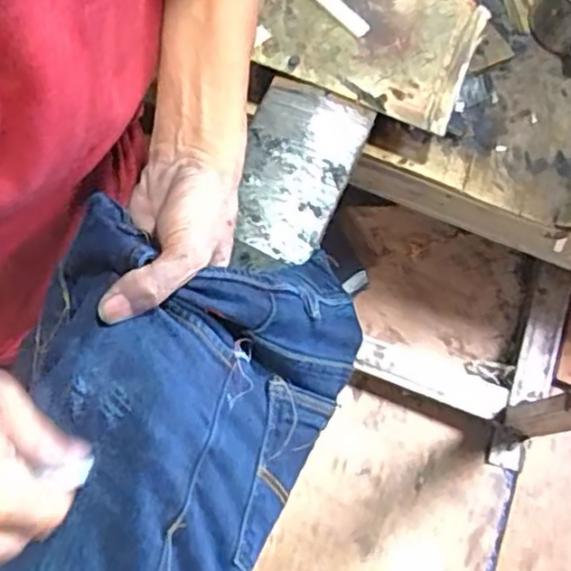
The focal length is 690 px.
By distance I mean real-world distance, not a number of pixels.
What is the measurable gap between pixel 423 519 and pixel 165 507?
1.082 metres

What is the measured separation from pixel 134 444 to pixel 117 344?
0.178 ft

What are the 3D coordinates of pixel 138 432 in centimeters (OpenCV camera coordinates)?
(-7.9, 7.8, 37.0)

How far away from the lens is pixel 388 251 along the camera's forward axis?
4.926 ft

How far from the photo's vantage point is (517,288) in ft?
4.862

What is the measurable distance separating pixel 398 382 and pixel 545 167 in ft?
2.736

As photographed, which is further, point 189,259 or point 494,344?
point 494,344

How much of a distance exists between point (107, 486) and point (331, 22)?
1.443 feet

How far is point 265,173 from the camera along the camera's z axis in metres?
0.568

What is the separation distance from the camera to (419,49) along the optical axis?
0.615 meters

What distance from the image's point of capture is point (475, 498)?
139.2 centimetres

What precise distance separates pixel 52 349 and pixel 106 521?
0.112 metres

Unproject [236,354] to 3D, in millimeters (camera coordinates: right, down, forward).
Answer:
(-31, 41, 421)

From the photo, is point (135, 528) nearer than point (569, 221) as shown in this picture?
Yes

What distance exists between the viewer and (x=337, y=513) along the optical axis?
1354 mm

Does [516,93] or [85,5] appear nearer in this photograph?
[85,5]

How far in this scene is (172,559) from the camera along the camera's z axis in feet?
1.356

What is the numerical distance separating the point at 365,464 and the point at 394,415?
0.114 meters

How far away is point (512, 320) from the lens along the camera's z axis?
1.467m

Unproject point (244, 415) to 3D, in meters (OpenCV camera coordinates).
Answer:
(-0.026, 0.080, 0.434)

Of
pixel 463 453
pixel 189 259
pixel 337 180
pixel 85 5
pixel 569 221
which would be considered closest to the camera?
pixel 85 5

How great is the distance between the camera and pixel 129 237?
386mm

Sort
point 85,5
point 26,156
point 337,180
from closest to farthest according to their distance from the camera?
1. point 85,5
2. point 26,156
3. point 337,180
